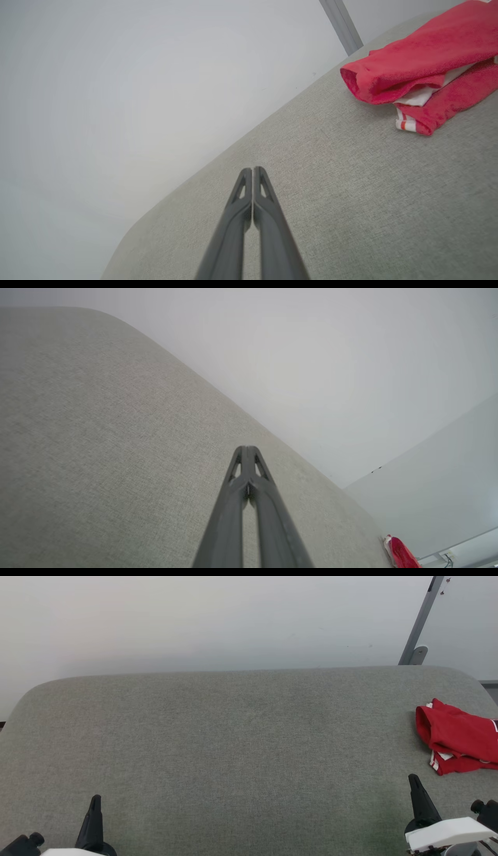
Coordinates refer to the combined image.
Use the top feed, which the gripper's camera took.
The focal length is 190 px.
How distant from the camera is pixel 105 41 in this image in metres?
0.470

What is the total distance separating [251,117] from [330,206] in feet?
1.420

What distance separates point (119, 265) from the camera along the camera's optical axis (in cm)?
46.3

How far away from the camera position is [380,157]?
0.195m

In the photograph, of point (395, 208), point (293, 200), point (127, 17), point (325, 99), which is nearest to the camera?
point (395, 208)

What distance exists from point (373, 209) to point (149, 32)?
58.0 centimetres

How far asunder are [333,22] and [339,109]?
1.260 feet

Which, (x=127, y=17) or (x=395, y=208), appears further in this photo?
(x=127, y=17)

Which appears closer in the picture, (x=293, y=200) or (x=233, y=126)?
(x=293, y=200)

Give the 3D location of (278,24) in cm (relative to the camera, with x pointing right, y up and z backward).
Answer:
(7.9, 30.7, -50.6)

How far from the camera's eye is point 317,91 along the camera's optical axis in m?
0.359

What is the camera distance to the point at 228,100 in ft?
1.905

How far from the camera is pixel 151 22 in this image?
465mm

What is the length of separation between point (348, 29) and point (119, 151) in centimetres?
77.3

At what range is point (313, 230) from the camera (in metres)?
0.194

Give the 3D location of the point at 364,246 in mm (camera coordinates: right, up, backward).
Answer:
(99, -90, -159)

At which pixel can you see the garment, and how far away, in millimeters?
(424, 66), 168 millimeters

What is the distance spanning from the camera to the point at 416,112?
0.619 feet
